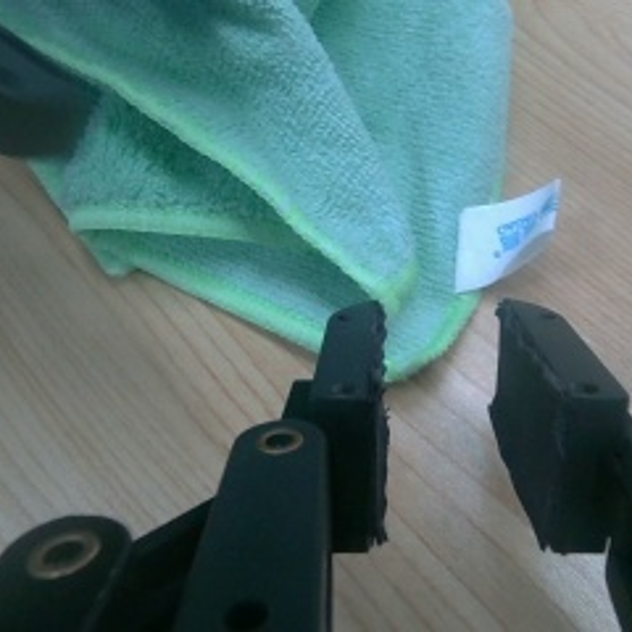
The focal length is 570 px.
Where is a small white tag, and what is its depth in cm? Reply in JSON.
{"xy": [506, 230], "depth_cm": 14.5}
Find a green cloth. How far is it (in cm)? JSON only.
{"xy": [277, 167], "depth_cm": 13.5}
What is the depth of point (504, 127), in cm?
16.2
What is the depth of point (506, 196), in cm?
16.4
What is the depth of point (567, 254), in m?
0.152
